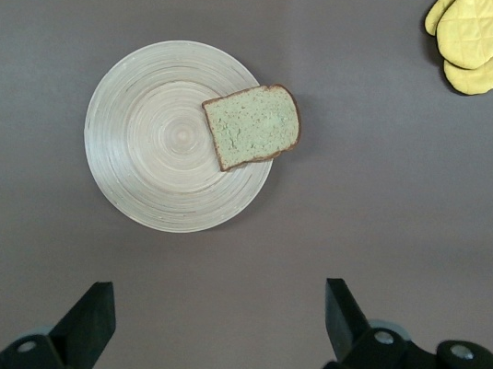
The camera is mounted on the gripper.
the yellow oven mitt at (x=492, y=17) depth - 54.8 centimeters
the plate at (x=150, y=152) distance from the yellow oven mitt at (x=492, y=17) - 58.1 centimeters
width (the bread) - 13.8 centimeters
